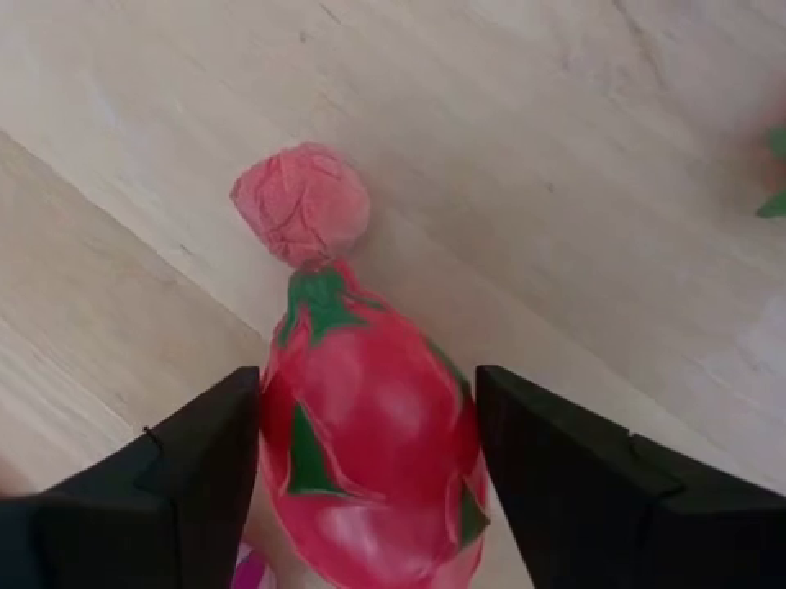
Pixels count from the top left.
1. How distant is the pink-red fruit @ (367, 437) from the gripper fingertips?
About 2.2 centimetres straight-line.
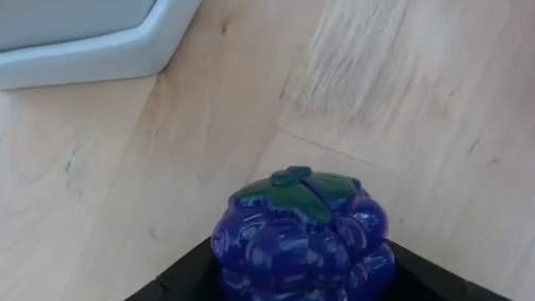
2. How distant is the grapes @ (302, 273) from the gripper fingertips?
About 3.4 centimetres straight-line.
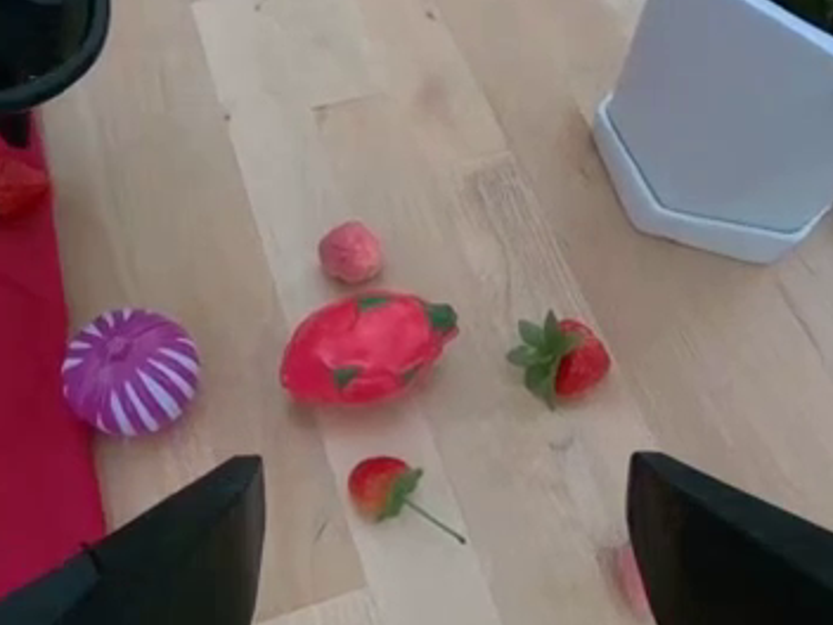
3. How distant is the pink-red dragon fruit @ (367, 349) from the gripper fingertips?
About 20.3 centimetres straight-line.
